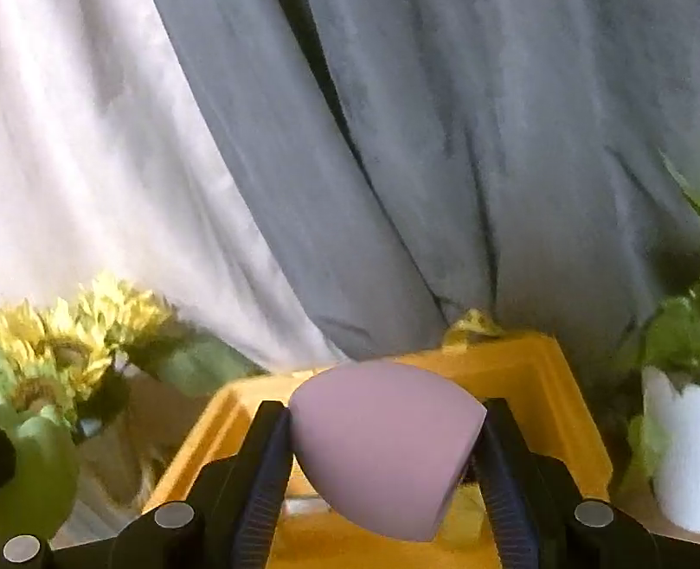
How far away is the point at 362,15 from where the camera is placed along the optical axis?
36.1 cm

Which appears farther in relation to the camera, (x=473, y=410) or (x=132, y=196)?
(x=132, y=196)

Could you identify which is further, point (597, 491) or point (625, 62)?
point (625, 62)

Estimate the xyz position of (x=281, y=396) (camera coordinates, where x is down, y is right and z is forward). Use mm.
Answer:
(97, -60, 455)

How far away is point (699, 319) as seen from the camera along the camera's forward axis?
269mm

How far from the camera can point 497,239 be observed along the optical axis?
437 millimetres

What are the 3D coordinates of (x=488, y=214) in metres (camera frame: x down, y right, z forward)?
(-0.060, 0.117, 0.440)

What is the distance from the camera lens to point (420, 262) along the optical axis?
1.495ft

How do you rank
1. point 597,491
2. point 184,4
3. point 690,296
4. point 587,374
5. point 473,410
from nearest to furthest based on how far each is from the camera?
point 473,410 < point 597,491 < point 690,296 < point 184,4 < point 587,374

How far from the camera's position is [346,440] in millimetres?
108

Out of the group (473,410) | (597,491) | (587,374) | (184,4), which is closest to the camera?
(473,410)

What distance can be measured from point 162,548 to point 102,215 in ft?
1.55

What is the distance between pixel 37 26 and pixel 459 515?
0.51 meters

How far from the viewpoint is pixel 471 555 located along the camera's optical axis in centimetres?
28.0

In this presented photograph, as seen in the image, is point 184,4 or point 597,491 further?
point 184,4

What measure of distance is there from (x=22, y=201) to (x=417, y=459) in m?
0.52

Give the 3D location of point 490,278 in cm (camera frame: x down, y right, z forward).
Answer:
(-0.5, 12.3, 45.7)

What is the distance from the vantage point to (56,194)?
482mm

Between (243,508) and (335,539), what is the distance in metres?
0.22

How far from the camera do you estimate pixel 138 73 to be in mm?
456

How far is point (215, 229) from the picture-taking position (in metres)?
0.50

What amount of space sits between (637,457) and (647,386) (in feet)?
0.17

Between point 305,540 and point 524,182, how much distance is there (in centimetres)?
27.7
